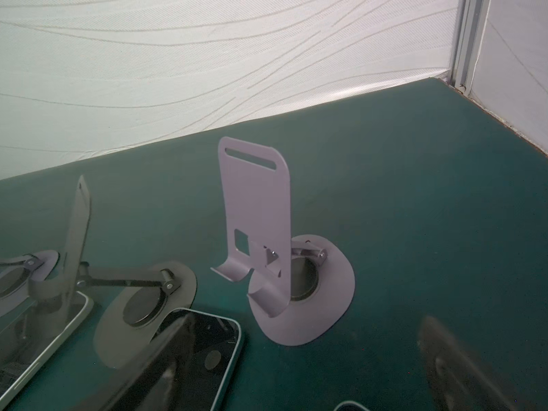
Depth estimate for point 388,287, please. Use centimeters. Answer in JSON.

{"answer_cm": 16.6}

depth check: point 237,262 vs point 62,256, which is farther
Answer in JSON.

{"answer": "point 62,256"}

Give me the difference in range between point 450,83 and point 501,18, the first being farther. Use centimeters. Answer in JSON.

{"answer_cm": 9.5}

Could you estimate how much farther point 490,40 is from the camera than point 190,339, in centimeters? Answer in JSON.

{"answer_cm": 21.2}

